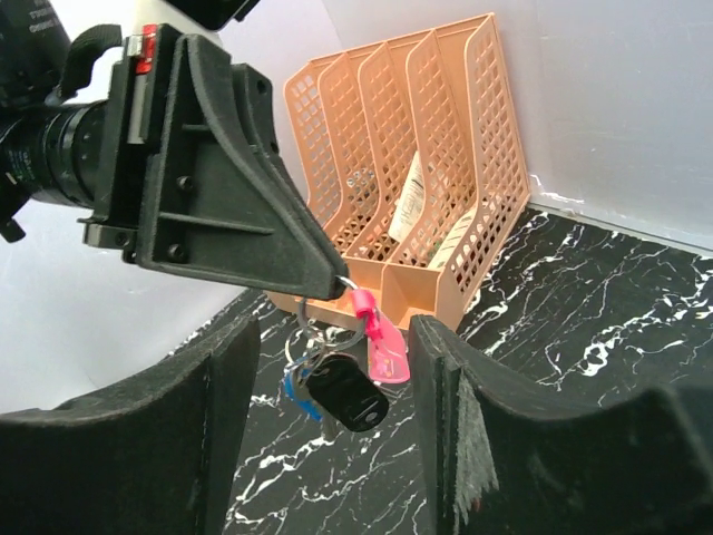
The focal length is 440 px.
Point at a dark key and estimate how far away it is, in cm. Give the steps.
Position in the image: (338, 385)
Edge pixels: (329, 412), (366, 375)
Apparent span = √((366 - 329)² + (412 - 375)²) = 52 px
Physical span ≈ 2.0 cm
Distance from the camera = focal length × physical span / apparent span = 440 × 2.0 / 52 = 16.9 cm
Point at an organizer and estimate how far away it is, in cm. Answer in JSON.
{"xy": [425, 94], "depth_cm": 57.7}
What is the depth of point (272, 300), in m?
0.739
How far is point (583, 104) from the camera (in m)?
0.525
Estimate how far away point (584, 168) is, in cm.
58.0
